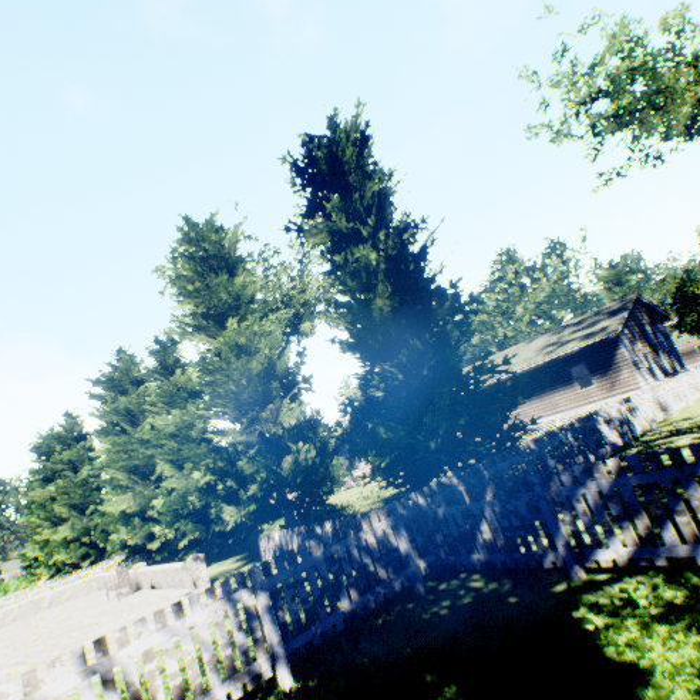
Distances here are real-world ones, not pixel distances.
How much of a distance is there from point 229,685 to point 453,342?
982 centimetres

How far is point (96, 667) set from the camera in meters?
4.16

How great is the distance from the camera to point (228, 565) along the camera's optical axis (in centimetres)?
1724

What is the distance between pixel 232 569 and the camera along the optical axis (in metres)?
15.8

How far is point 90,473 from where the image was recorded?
30014 millimetres

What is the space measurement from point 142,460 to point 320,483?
11.6 meters

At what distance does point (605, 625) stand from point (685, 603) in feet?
2.40

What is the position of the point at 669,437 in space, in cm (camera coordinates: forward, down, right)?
(1411, 260, 935)

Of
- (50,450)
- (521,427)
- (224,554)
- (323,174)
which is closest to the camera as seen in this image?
(521,427)

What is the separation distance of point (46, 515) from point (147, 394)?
848 inches

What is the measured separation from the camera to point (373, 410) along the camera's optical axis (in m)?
12.1

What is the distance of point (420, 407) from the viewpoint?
12.0 metres

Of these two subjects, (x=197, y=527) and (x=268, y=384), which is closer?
(x=268, y=384)

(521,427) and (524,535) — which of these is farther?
(521,427)

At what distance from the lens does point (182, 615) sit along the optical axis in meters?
4.87

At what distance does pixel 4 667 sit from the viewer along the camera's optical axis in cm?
1118

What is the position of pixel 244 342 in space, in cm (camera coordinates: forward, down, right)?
(1627, -28, -389)

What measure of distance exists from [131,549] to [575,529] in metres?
23.0

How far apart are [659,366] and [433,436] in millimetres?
25817

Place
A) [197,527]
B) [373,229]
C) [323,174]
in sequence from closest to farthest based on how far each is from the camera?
[373,229] < [323,174] < [197,527]

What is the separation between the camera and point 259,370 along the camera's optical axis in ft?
54.5

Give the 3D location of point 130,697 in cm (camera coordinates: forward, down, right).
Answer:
(427, 352, -223)

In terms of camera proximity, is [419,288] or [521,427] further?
[419,288]
